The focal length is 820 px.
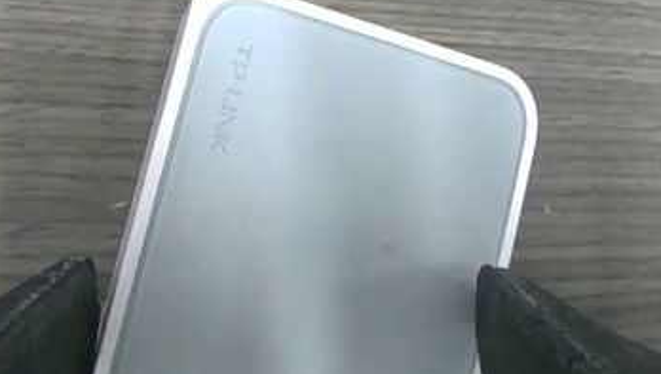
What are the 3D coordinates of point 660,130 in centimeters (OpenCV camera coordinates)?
(7.6, -1.3, 19.3)

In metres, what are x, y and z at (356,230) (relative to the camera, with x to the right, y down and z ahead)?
(0.004, 0.008, 0.148)

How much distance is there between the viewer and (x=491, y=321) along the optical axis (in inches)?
5.46

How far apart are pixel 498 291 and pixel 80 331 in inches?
2.73

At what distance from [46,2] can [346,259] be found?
7.5 cm

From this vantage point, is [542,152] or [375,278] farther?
[542,152]

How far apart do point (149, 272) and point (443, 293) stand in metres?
0.054

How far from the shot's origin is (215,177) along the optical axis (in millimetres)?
140

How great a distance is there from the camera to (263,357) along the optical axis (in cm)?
14.3

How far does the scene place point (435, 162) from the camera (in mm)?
152

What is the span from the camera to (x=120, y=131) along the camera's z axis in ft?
0.516

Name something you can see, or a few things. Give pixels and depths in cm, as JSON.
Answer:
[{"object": "white rounded box", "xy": [310, 300], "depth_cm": 14.5}]

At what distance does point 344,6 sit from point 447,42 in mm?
24

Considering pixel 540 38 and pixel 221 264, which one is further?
pixel 540 38

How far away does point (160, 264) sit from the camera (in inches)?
5.40

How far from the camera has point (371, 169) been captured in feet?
0.486

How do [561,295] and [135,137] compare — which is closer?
[135,137]

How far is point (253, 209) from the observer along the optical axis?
142mm
